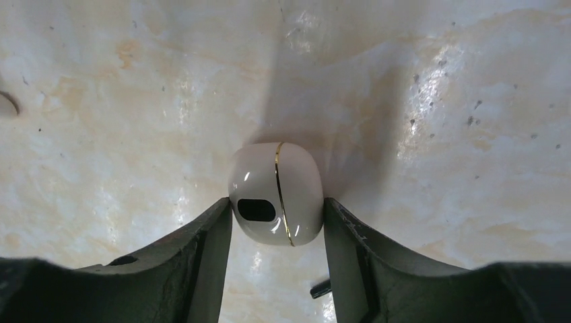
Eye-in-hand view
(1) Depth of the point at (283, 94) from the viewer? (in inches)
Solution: approx. 5.2in
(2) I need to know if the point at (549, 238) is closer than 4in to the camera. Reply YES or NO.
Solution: NO
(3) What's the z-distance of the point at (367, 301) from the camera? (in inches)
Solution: approx. 2.8in
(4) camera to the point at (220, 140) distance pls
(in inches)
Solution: approx. 5.9in
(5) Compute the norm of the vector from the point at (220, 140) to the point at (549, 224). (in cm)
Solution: approx. 15.9cm
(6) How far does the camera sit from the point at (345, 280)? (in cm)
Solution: approx. 9.4cm
